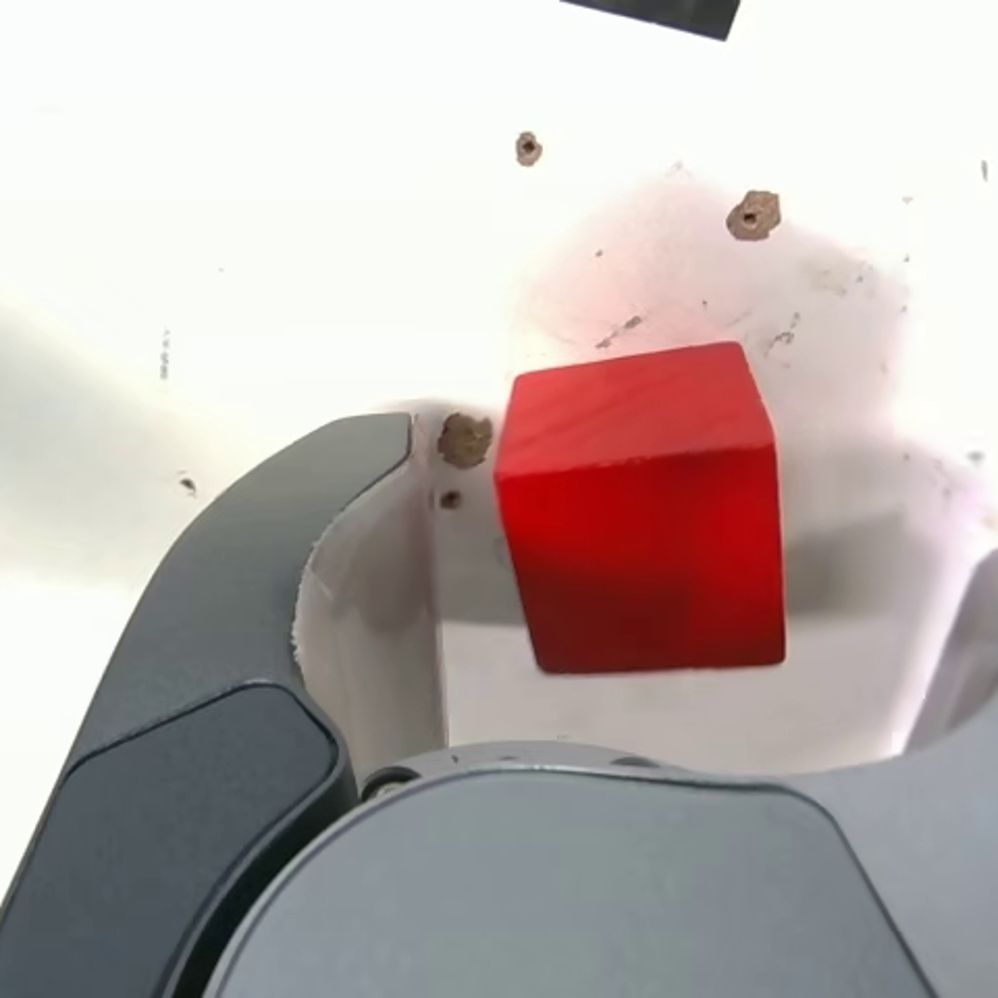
How wide must the gripper open to fit around the red cube near 643,508? Round it.
=> about 4 cm
The red cube near 643,508 length? Round it.
=> about 6 cm
